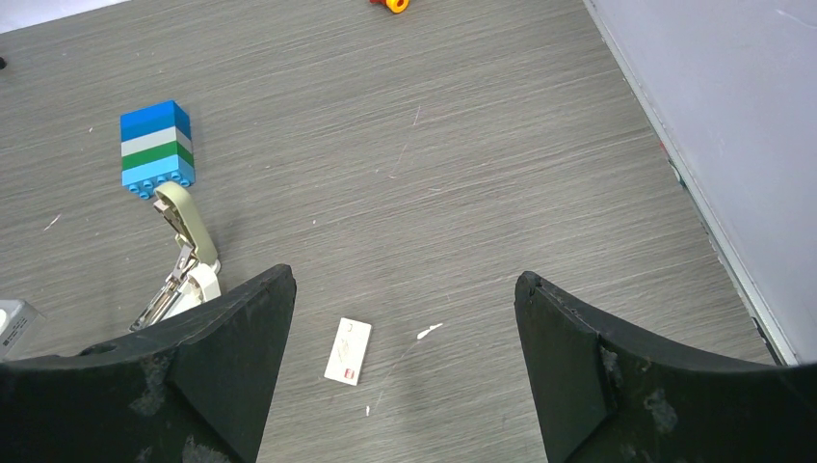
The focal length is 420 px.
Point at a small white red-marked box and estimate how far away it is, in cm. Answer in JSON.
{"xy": [347, 354], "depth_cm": 37.3}
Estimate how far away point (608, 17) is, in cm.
50.7
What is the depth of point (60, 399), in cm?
5.1
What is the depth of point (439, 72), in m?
0.491
